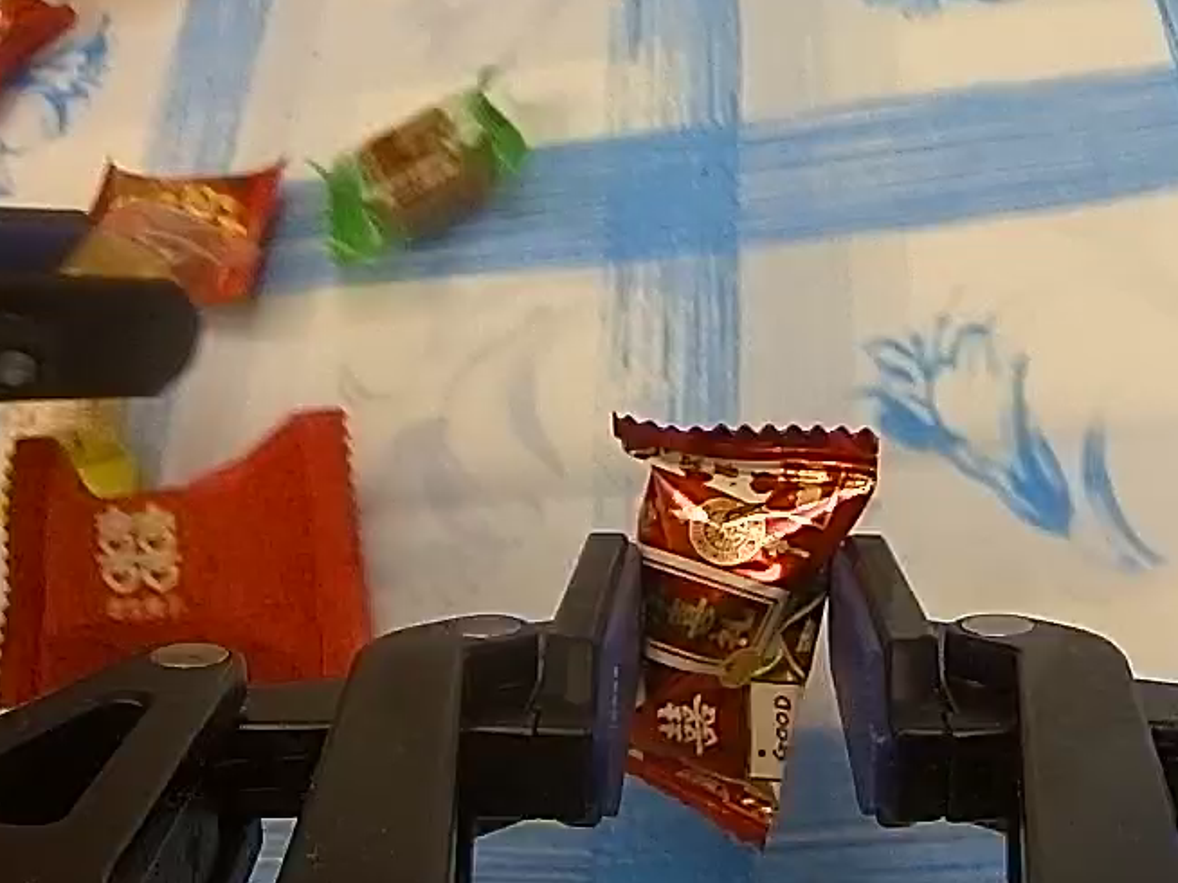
Suppose the green-ended sweet is pushed on its right side, camera view. Does it slide toward the glossy dark-red candy at (743, 609)? Return JSON.
Answer:
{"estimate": "no"}
Were both items moved onto the same ray from the camera without changing their distances, which would be the occluder, the glossy dark-red candy at (743, 609) or the green-ended sweet? Return JSON.
Answer:
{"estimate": "the glossy dark-red candy"}
Relative to the glossy dark-red candy at (743, 609), does the green-ended sweet belong to the foreground or the background of the shot? Return JSON.
Answer:
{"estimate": "the background"}
Which direction word would guide someone correctly about where the green-ended sweet is relative to the glossy dark-red candy at (743, 609), left or right? Return JSON.
Answer:
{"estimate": "left"}
Which is nearer to bumping into the bottom border of the picture: the glossy dark-red candy at (743, 609) or the green-ended sweet? Return JSON.
Answer:
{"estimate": "the glossy dark-red candy"}
